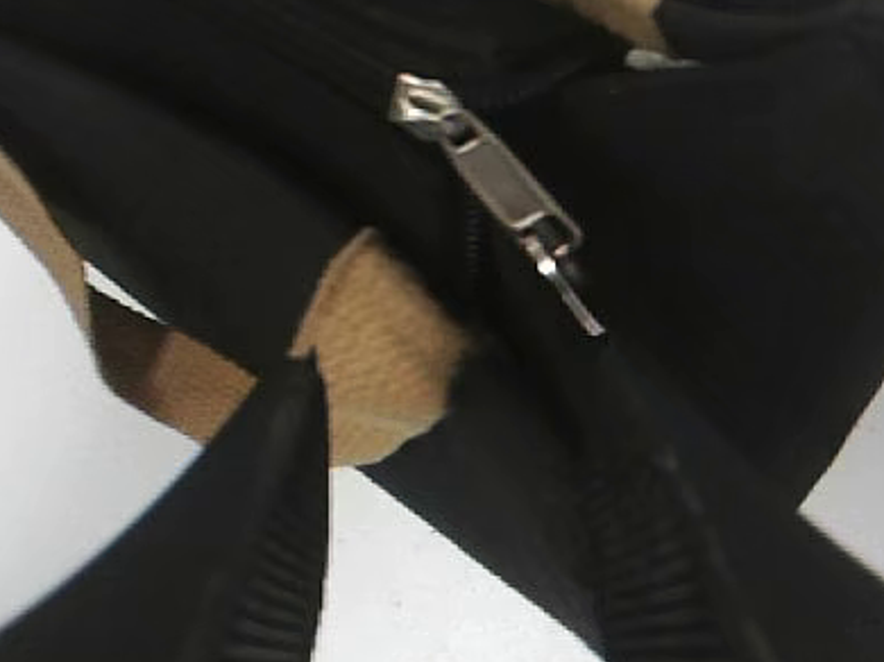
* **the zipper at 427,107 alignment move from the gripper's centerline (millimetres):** left by 3 / up by 24
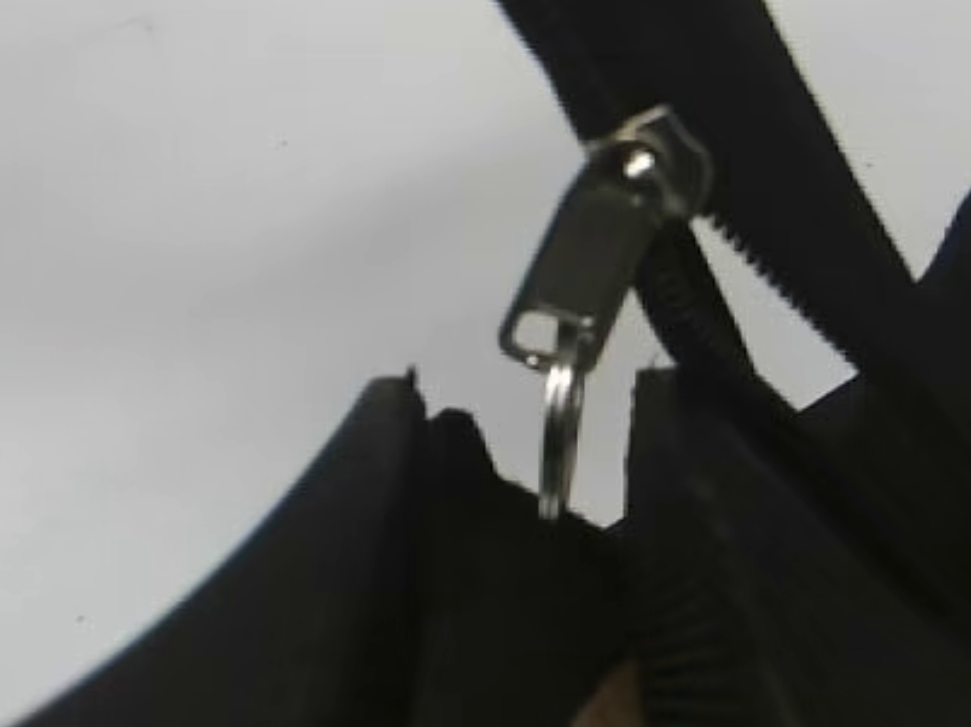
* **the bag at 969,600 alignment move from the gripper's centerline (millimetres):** right by 46 / down by 15
